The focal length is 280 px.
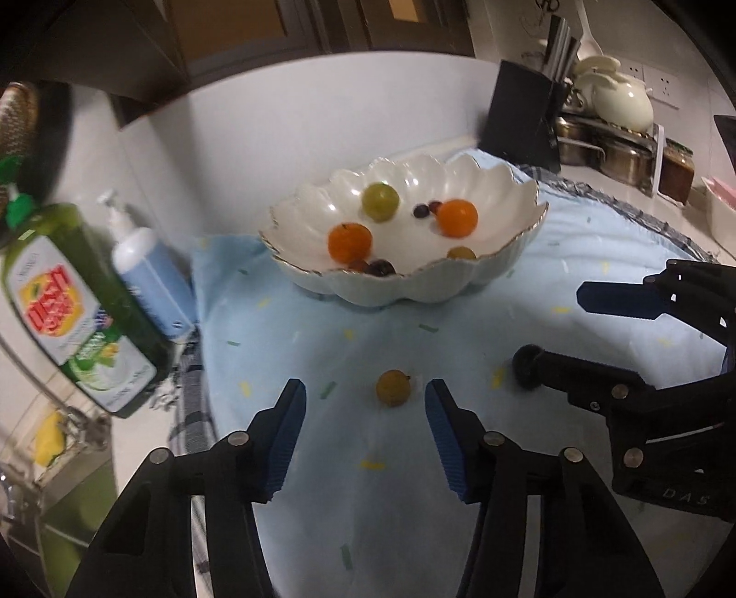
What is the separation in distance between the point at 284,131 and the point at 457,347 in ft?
1.055

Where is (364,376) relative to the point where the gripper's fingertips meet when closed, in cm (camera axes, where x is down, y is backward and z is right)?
(1.0, -6.4, 0.0)

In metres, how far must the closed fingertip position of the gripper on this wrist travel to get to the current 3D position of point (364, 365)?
0.072

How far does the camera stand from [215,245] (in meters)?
0.294

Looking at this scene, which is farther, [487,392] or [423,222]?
[423,222]

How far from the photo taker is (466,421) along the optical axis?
0.279ft

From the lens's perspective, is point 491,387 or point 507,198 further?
point 507,198

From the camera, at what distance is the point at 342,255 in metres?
0.279

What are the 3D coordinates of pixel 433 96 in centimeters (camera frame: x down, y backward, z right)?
(-39.7, -39.7, 12.6)

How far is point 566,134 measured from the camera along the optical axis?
1.372 ft

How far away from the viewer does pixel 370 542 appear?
0.371 feet

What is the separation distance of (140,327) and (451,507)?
29.8 centimetres

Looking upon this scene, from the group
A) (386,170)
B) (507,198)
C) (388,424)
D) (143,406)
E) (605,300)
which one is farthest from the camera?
(386,170)

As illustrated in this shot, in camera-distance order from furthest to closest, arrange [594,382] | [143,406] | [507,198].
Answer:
[507,198] → [143,406] → [594,382]

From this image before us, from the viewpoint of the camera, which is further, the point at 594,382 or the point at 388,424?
the point at 388,424

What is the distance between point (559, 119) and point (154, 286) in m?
0.774

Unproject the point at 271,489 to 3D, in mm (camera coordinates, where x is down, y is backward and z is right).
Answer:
(51, -67, -27)

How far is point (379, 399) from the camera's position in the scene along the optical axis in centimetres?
17.9

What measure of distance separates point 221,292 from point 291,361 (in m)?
0.150

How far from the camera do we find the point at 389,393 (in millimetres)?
168

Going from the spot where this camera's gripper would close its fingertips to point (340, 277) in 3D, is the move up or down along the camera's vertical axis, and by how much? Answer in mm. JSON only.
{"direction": "up", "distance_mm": 57}

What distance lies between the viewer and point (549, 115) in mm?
330

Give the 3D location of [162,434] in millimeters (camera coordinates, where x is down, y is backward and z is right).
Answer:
(108, -187, -180)

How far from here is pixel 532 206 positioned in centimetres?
21.9

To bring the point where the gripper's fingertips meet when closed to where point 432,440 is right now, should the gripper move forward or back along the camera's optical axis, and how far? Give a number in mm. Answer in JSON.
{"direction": "forward", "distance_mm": 22}

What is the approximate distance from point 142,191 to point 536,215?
0.399 m

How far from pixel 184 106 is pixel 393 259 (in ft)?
0.984
